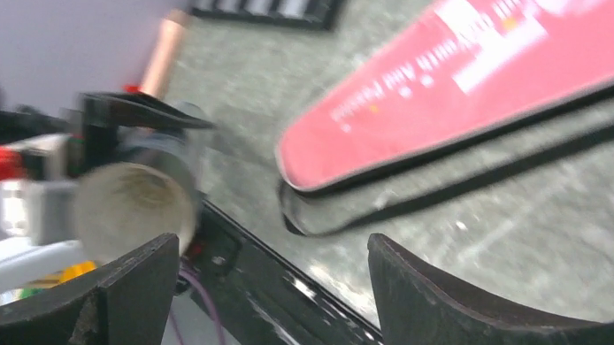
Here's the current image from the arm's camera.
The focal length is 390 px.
1. Left/right offset of the black strap at (571, 146) with respect to the end effector? No need to be exact.
Right 25 centimeters.
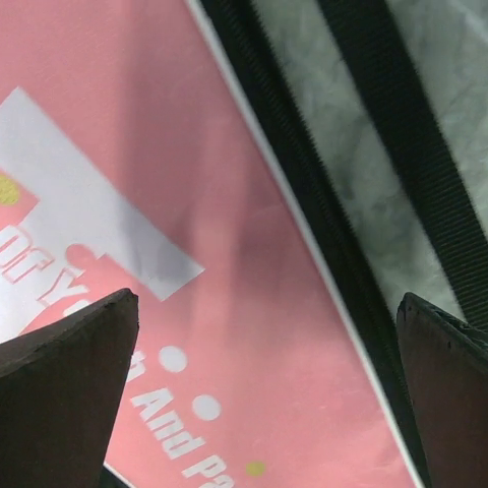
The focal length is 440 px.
2. Left/right offset of the pink bag at (69, 177) with respect to the end effector? No need to be exact.
Left 7 centimeters.
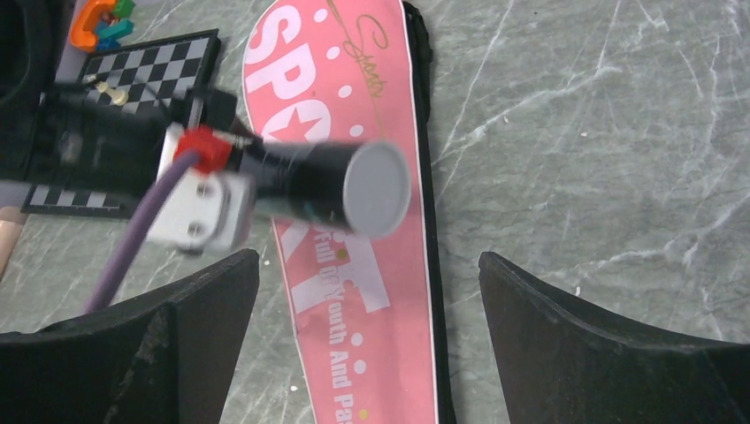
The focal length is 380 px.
3. Left/right offset of the bag at (340, 53) with respect to the end effector? No need to be exact.
Left 5 centimeters.
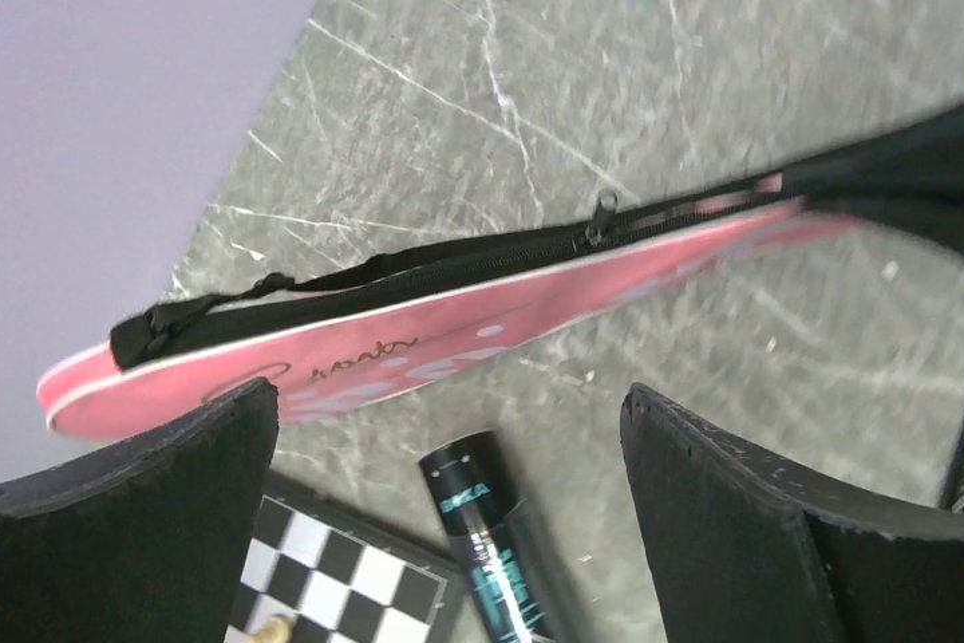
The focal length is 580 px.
4. Left/right offset of the chessboard at (363, 588) with respect to the end effector? No need to be exact.
Left 8 centimeters.
